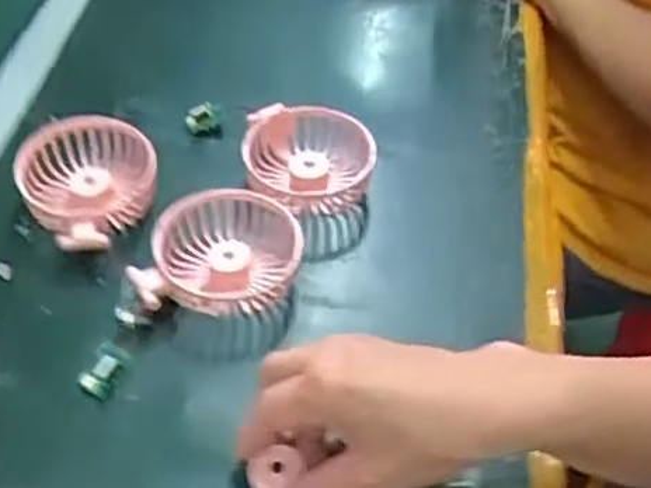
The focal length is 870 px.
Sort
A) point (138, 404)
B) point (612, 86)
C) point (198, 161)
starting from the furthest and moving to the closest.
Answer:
point (612, 86), point (198, 161), point (138, 404)

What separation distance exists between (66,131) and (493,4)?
40.0 centimetres

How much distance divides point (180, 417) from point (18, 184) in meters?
0.19

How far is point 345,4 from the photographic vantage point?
96.2 centimetres

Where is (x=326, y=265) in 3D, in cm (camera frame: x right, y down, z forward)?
(0.0, 1.5, 58.0)

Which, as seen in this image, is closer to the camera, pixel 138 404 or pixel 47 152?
pixel 138 404

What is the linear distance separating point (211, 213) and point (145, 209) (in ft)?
0.15

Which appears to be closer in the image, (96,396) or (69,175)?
(96,396)

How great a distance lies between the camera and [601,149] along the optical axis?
0.79m

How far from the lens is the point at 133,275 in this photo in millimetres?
515

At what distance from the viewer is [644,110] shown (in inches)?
31.20

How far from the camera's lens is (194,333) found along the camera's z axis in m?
0.53

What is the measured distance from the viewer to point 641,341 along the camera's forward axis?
3.355 ft

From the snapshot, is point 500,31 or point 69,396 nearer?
point 69,396

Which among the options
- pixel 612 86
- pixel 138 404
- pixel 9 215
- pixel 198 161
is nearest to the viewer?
pixel 138 404

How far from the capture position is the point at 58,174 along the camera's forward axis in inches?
22.97

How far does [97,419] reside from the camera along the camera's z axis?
47.6 centimetres

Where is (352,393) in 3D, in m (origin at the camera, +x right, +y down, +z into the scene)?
(0.012, 0.068, 0.393)

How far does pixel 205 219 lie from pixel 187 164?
14.5 centimetres

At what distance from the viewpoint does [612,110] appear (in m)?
0.78

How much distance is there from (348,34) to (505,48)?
349 millimetres

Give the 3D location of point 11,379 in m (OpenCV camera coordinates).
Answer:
(-0.179, 0.077, 0.493)

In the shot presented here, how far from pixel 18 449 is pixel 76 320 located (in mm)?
89
